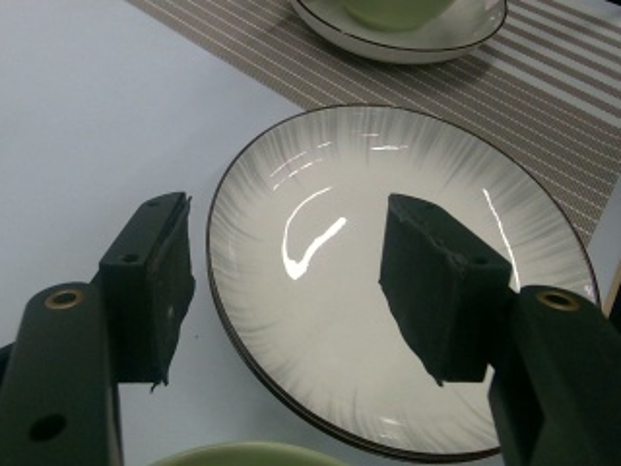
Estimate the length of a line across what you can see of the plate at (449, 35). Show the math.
Actual span: about 13.4 cm
Edge pixels: (317, 32), (495, 32)
Span in the image = 495 - 317 = 178 px
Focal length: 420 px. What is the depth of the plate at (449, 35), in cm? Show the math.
Depth = focal length * actual span / span in the image = 420 * 13.4 / 178 = 31.6 cm
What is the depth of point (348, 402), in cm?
17.9
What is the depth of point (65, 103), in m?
0.283
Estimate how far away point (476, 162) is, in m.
0.238
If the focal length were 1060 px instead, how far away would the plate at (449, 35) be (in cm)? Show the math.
Depth = focal length * actual span / span in the image = 1060 * 13.4 / 178 = 79.8 cm
